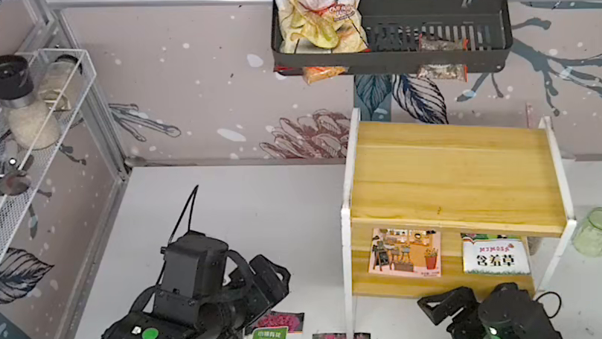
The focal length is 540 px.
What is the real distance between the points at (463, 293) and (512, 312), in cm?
12.6
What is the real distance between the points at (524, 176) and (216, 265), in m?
0.436
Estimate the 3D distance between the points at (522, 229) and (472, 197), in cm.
8.0
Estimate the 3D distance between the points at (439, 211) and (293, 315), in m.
0.400
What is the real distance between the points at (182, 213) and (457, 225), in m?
0.337
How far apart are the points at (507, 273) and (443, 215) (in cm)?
21.0
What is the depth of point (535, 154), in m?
0.792
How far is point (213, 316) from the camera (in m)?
0.623
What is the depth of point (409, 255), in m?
0.872
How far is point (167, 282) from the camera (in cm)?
57.5
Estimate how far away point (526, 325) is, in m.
0.573
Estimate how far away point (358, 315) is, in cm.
98.9
